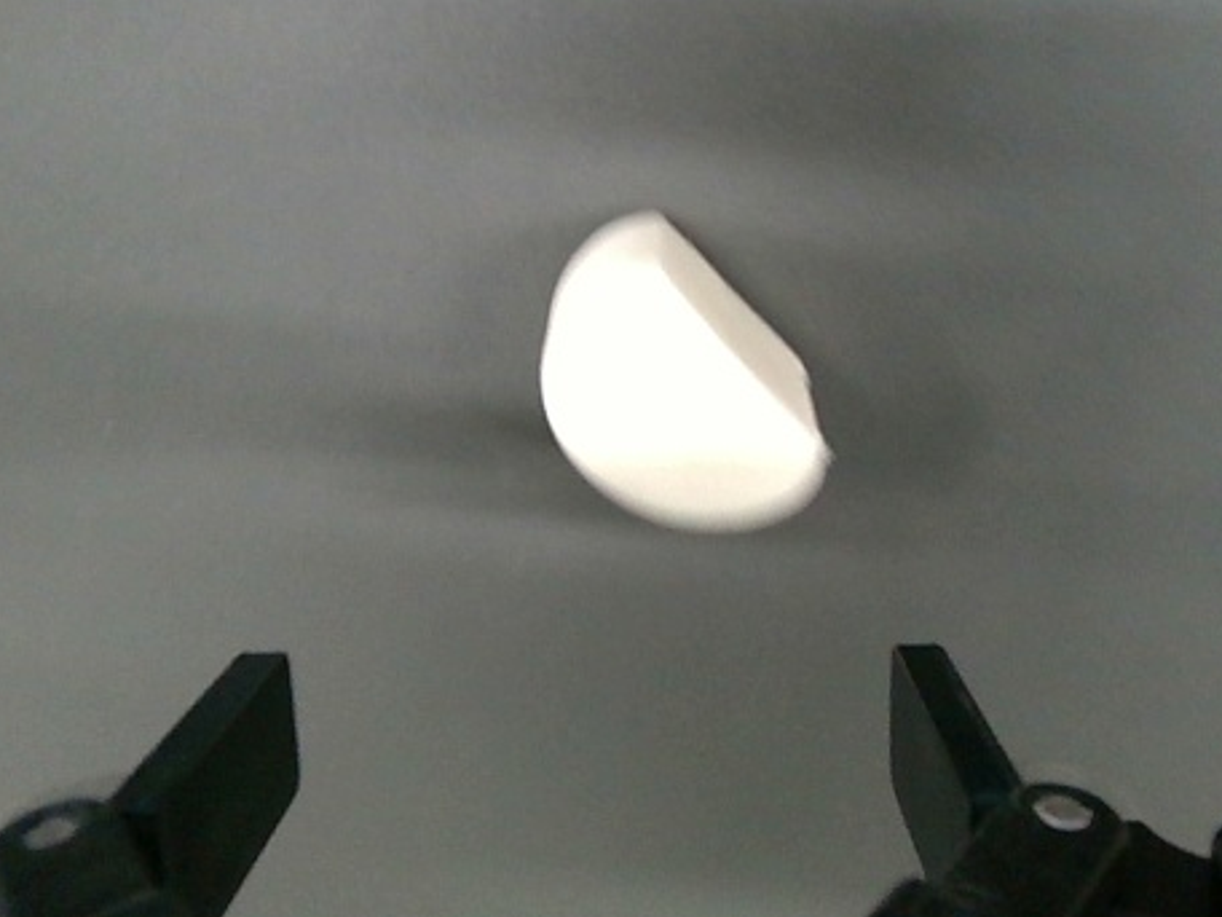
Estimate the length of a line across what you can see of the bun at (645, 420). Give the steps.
Actual size ≈ 5.0 cm
Endpoints: (585, 478), (756, 316)
Size in pixels = √((756 − 585)² + (478 − 316)²) = 236 px
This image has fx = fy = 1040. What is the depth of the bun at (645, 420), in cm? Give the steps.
Depth = focal length × actual size ÷ size in pixels = 1040 × 5.0 ÷ 236 = 22.0 cm
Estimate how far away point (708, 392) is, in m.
0.204
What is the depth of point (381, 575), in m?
0.264
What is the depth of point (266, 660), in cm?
14.6
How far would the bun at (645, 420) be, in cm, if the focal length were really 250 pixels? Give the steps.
Depth = focal length × actual size ÷ size in pixels = 250 × 5.0 ÷ 236 = 5.3 cm
